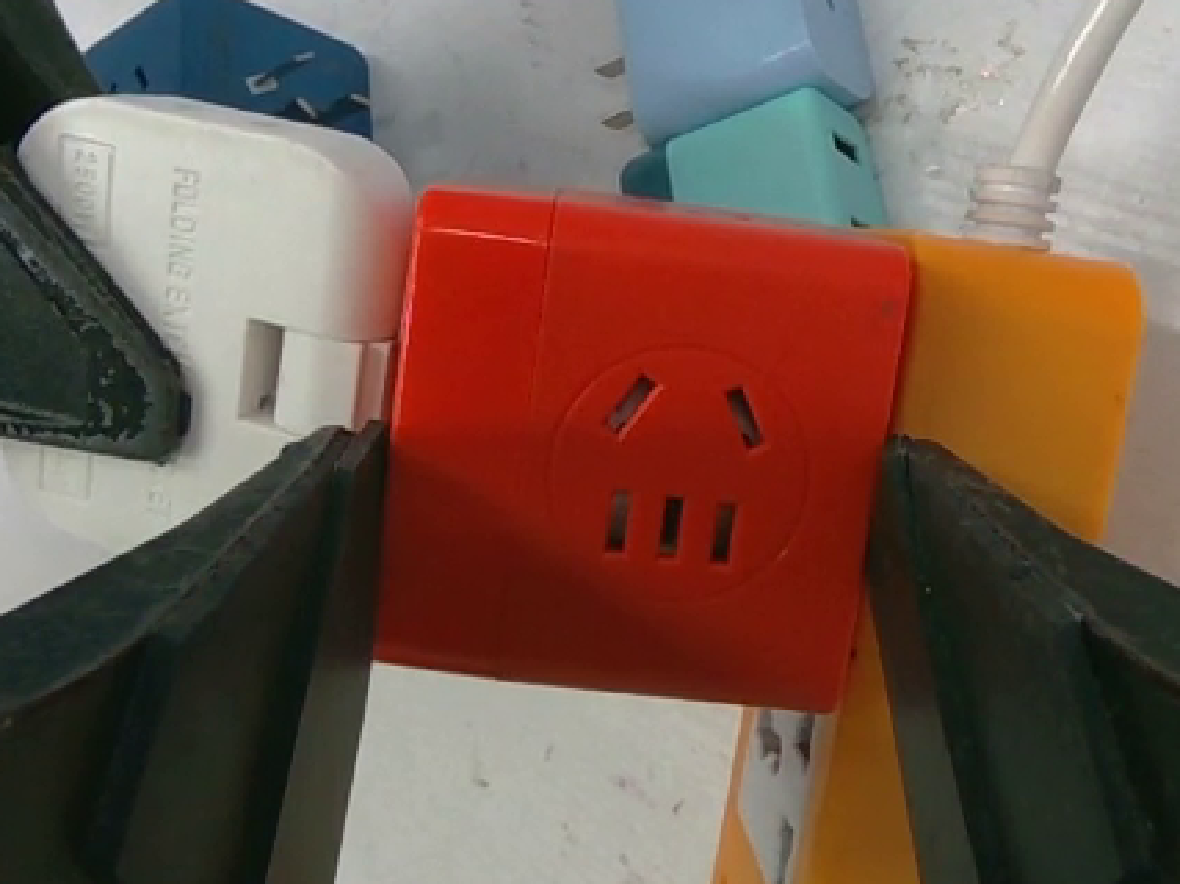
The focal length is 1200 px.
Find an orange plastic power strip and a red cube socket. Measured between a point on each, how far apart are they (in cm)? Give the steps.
Orange plastic power strip: at (1023, 341), depth ≈ 14.9 cm
Red cube socket: at (648, 346), depth ≈ 13.8 cm
Gap across the image ≈ 4.7 cm
Depth gap = 14.9 - 13.8 = 1.1 cm
Total distance = sqrt(gap across the image^2 + depth gap^2) = sqrt(4.7^2 + 1.1^2) = 4.8 cm
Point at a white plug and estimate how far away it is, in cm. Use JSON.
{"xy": [233, 208], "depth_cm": 15.6}
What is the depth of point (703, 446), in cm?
13.9
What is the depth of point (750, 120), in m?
0.226
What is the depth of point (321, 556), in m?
0.118
